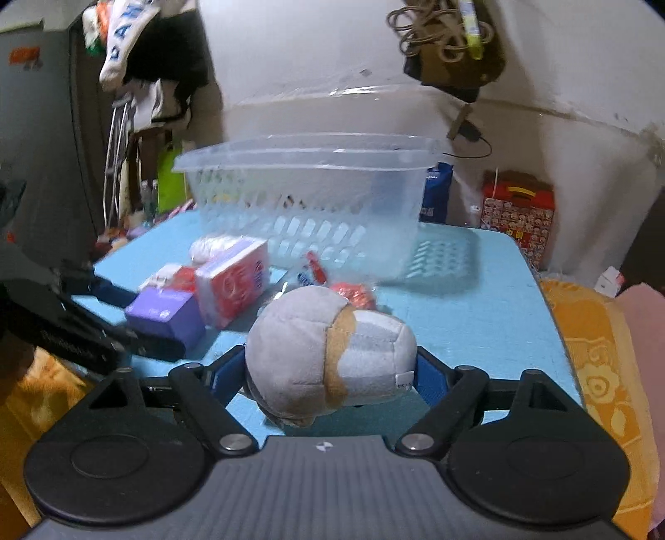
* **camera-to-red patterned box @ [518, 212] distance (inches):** 34.7
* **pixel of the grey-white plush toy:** [328, 357]
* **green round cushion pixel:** not in the image
